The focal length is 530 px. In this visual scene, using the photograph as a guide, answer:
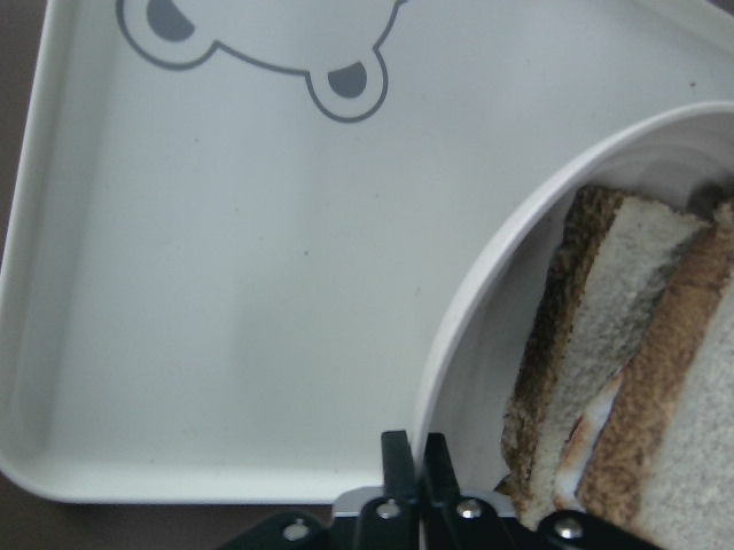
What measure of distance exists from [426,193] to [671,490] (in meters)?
0.147

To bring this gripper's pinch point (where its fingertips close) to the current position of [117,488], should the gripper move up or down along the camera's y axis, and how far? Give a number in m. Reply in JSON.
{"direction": "down", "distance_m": 0.022}

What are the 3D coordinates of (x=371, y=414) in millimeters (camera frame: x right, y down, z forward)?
(0, 64, 242)

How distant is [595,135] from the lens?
27.4 cm

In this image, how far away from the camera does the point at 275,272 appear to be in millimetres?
219

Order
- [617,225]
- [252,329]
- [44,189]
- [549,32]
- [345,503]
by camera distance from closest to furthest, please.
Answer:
[345,503], [617,225], [44,189], [252,329], [549,32]

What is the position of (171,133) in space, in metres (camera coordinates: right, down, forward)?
(-0.075, -0.053, 0.198)

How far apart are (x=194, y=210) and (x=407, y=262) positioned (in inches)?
3.72

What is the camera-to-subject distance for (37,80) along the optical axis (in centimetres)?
17.8

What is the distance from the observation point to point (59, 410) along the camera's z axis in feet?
0.636

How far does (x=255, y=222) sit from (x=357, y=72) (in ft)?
0.251

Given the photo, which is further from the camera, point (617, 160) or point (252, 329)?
point (252, 329)

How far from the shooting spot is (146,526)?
0.212m

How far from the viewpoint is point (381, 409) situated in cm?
24.4

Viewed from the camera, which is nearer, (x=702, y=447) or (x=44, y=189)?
(x=702, y=447)

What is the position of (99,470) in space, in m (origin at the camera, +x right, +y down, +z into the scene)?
(-0.103, 0.074, 0.200)

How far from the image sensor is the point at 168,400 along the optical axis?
8.20 inches

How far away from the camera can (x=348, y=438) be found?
23.9cm

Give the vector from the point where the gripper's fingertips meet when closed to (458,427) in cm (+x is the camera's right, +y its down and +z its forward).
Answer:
(1.5, -1.0, 0.6)

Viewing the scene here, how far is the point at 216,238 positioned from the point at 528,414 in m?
0.132

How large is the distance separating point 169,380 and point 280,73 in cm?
12.9

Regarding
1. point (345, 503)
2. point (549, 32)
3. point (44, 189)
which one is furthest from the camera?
point (549, 32)

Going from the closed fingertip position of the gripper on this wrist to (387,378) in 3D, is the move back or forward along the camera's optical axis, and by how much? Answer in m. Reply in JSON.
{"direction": "forward", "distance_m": 0.083}

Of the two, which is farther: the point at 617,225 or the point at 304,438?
the point at 304,438

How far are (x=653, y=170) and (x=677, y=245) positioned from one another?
26mm

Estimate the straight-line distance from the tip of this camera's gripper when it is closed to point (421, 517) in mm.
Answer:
30

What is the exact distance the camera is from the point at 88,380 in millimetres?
197
